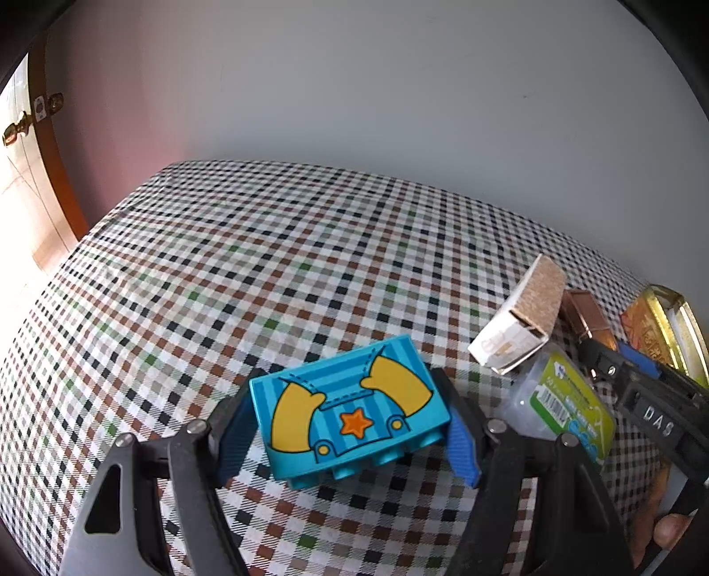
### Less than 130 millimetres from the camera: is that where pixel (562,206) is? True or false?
False

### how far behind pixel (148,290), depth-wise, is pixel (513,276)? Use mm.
48

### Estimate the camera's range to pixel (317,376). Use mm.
103

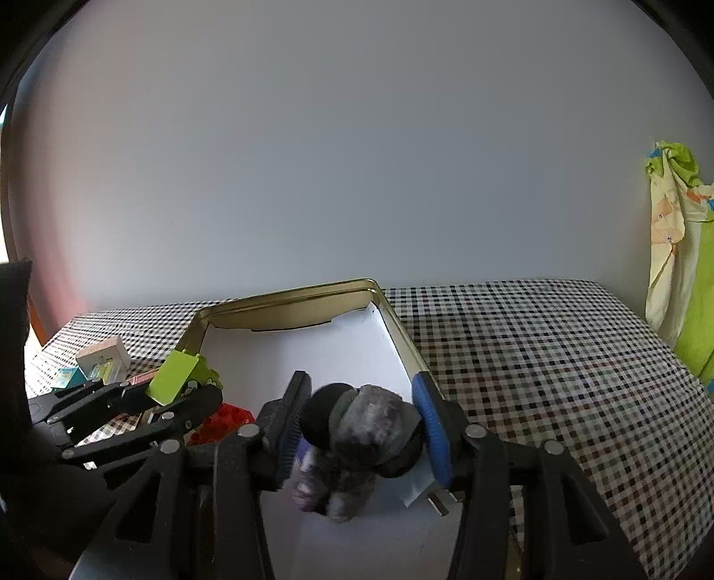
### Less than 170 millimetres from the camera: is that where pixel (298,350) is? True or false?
False

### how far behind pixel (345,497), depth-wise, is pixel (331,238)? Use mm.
321

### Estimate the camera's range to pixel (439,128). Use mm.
318

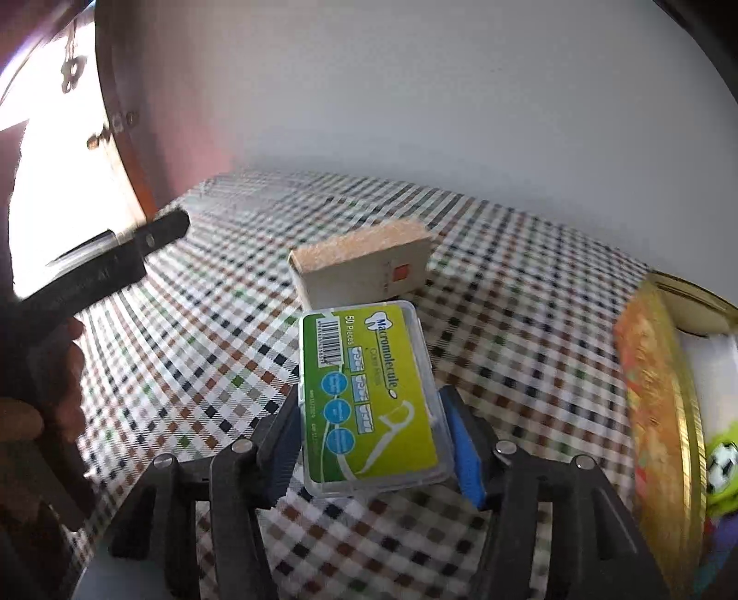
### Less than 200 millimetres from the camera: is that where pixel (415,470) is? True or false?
True

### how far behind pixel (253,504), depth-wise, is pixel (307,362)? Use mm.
58

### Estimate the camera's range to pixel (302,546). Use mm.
91

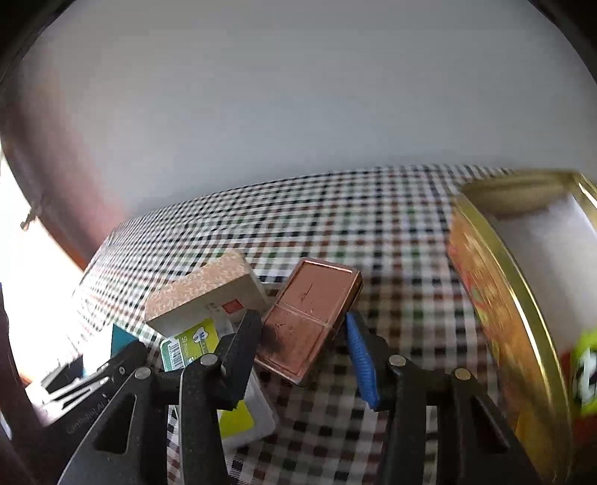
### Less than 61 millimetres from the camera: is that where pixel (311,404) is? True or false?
False

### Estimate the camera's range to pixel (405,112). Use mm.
226

